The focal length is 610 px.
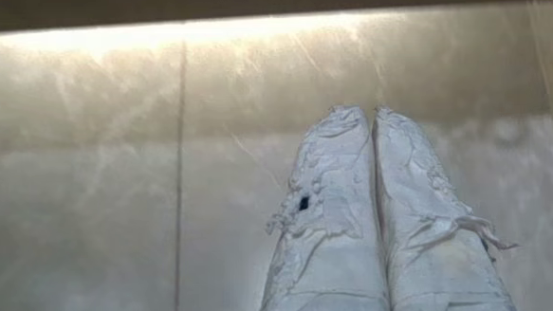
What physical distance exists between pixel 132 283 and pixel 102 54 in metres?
0.380

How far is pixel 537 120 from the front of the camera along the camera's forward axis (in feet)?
3.010

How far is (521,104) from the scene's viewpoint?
92.9 cm

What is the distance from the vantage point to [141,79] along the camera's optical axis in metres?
0.989

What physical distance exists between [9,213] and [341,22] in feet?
1.931

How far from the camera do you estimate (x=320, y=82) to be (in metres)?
0.964

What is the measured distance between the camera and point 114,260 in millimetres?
879

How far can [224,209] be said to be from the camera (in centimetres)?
89.6

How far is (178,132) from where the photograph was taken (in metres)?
0.947

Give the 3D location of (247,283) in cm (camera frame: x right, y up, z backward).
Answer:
(-3.9, -17.9, -85.1)

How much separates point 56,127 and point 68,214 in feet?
0.479

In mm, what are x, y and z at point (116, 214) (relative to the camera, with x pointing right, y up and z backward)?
(-231, -87, -905)

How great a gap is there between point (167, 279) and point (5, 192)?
285 millimetres

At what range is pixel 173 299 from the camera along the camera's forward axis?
2.796 feet

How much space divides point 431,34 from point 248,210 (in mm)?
415

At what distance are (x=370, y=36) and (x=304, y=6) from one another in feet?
0.879

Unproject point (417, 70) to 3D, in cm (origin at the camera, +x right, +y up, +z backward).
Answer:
(22.6, 13.5, -96.2)

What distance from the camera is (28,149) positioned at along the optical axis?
955 mm
